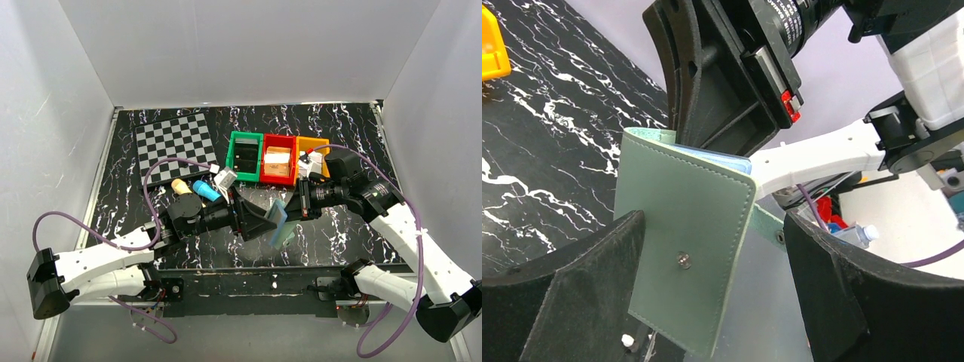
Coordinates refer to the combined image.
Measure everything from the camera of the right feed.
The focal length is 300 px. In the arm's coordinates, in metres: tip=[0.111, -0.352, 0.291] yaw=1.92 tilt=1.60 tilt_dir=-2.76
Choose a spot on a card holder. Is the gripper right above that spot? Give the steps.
Card holder: at (682, 241)
Where the gripper would land: (537, 333)
Offset right in the picture ≈ -0.012 m (measured parallel to the ground, though from here the point appears right of the landing spot)
Offset up in the picture ≈ -0.014 m (measured parallel to the ground, though from here the point appears above the landing spot)
Picture right, in the arm's axes = (cos(yaw), sin(yaw)) = (cos(1.92), sin(1.92)) = (-0.342, 0.940)
Picture up, in the arm's axes = (-sin(yaw), cos(yaw)) = (-0.940, -0.342)
Move = offset right · picture right + offset up · picture up = -0.012 · (-0.342, 0.940) + (-0.014) · (-0.940, -0.342) = (0.017, -0.006) m
New position = tip + move = (0.111, -0.352) + (0.017, -0.006) = (0.128, -0.358) m
Length of the move = √(0.017² + (-0.006)²) = 0.018 m
Lined up (within 0.02 m)? 0.018 < 0.02, so yes
